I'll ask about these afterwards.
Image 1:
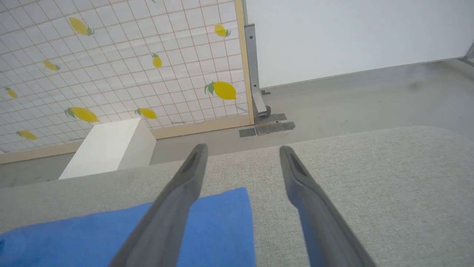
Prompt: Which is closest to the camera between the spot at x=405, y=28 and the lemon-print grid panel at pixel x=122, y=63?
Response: The lemon-print grid panel at pixel x=122, y=63, by the look of it.

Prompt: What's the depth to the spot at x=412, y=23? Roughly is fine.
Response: It's about 29 in away.

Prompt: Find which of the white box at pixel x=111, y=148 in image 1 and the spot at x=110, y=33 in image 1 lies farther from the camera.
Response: The white box at pixel x=111, y=148 in image 1 is the more distant one.

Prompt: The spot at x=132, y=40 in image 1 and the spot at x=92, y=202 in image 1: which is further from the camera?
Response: Probably the spot at x=132, y=40 in image 1.

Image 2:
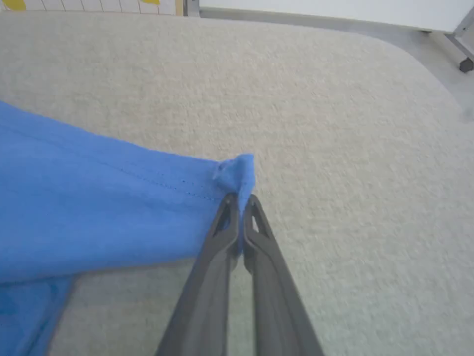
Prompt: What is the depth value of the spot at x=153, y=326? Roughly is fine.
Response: About 4 in.

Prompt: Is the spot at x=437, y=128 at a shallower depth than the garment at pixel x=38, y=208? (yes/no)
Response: No.

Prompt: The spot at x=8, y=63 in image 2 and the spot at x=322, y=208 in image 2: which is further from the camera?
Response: My answer is the spot at x=8, y=63 in image 2.

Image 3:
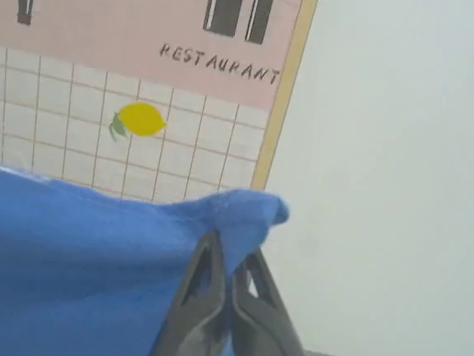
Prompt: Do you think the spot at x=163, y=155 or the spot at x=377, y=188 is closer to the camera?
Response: The spot at x=163, y=155 is nearer the lens.

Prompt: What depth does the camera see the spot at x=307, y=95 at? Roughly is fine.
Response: Roughly 30 in from the viewpoint.

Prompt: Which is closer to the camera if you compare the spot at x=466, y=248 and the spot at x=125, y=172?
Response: The spot at x=125, y=172 is the nearer one.

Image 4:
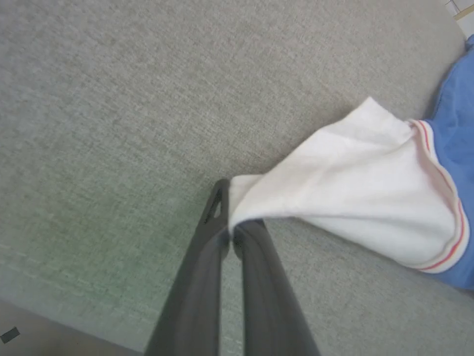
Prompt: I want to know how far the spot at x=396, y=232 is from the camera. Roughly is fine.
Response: Close to 5 in.

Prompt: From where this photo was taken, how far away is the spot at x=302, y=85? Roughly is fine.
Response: The depth is 5 in.

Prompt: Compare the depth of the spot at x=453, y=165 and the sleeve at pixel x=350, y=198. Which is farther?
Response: The spot at x=453, y=165 is the farther one.

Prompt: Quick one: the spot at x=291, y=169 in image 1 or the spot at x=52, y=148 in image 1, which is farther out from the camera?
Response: I'd go with the spot at x=52, y=148 in image 1.

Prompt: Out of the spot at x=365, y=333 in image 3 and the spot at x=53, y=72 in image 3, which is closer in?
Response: The closer one is the spot at x=53, y=72 in image 3.

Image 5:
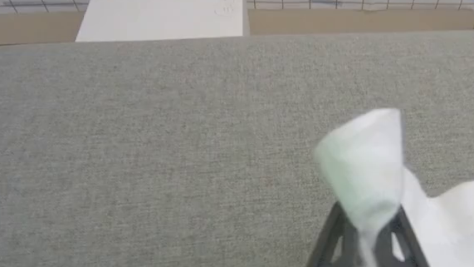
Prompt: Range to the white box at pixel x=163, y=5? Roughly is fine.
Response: About 26 in.

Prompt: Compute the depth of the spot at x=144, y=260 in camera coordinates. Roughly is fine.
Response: About 6 in from the camera.

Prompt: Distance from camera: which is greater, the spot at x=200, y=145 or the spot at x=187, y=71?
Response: The farther one is the spot at x=187, y=71.

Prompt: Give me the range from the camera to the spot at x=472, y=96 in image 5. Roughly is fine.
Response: Approximately 8 in.

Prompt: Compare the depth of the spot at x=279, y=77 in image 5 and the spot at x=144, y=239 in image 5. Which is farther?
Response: the spot at x=279, y=77 in image 5

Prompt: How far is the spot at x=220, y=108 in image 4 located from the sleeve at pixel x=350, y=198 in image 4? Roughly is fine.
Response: The distance is about 3 in.

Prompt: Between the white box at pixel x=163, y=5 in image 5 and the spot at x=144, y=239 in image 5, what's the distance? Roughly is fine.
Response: That's roughly 22 in.

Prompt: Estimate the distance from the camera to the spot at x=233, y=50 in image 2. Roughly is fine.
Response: 9 in.

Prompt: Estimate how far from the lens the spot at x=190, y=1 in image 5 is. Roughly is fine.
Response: Its depth is about 26 in.

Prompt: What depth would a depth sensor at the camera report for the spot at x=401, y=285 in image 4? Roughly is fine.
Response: Roughly 6 in.

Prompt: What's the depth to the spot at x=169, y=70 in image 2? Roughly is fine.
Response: That's 8 in.

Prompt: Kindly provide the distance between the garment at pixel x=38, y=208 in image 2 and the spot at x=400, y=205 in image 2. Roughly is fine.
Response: Estimated: 8 in.

